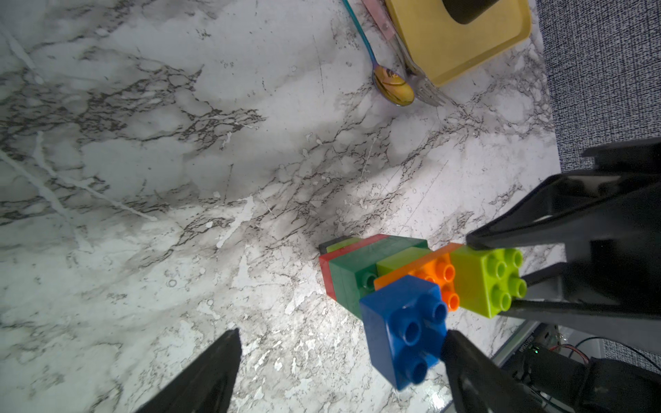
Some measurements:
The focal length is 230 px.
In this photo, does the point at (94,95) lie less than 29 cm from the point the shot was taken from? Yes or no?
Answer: Yes
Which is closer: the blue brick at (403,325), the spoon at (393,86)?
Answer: blue brick
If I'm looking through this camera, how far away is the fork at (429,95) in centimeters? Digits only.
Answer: 28.5
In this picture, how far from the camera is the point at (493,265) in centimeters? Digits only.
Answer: 11.3
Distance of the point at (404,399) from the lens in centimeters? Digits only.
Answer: 27.2
